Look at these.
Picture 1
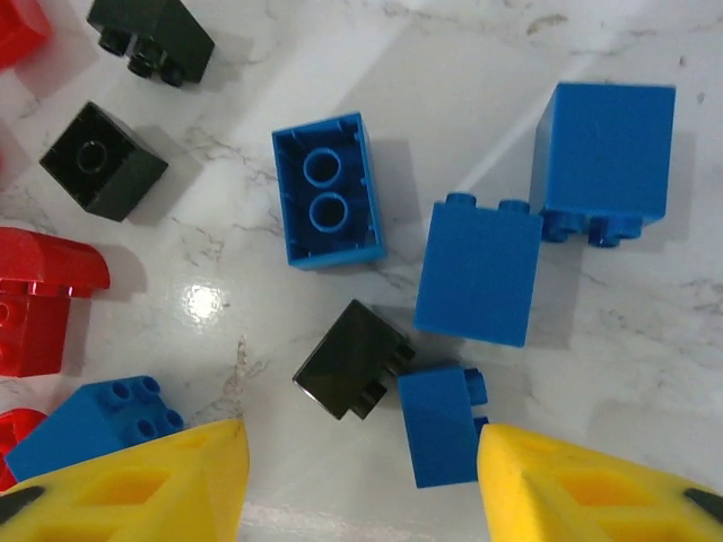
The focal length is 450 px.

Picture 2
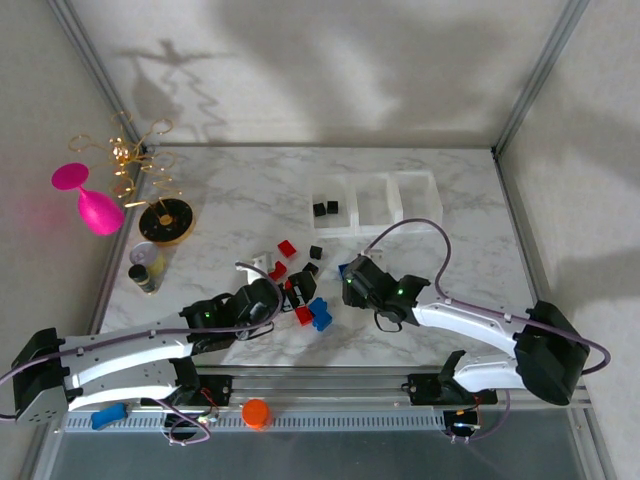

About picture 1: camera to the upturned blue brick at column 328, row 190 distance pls Its depth is about 15.3 centimeters.
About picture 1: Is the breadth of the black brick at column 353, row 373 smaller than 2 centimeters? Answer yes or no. no
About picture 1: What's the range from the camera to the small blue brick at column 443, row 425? Looks like 12.5 centimeters.
